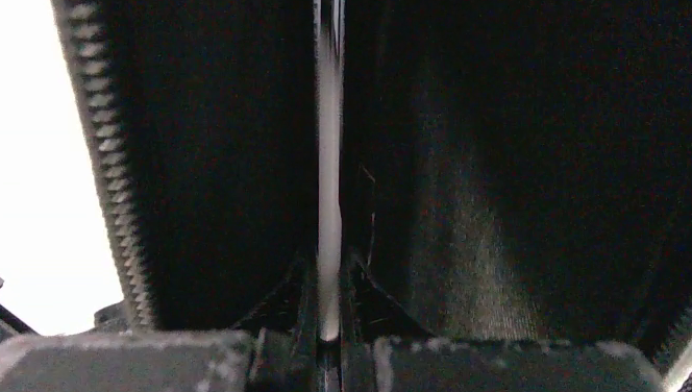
[request] Compute the depth of the point at (22, 189) in camera coordinates.
Options: 6 inches | 42 inches | 22 inches | 11 inches
[reply] 22 inches
[request] Is the point at (8, 213) at less than 45 inches from the camera?
Options: Yes | No
[reply] Yes
[request] Does the point at (273, 305) lie beyond 9 inches of the camera?
Options: No | Yes
[reply] No
[request] Find the depth of the point at (73, 286).
Options: 26 inches | 17 inches | 40 inches
[reply] 26 inches
[request] Out of the point at (73, 366) and the point at (58, 191), which one is the farther away?
Options: the point at (58, 191) | the point at (73, 366)
[reply] the point at (58, 191)
[request] Depth of the point at (5, 144) from the viewer?
Options: 20 inches | 14 inches | 29 inches
[reply] 20 inches
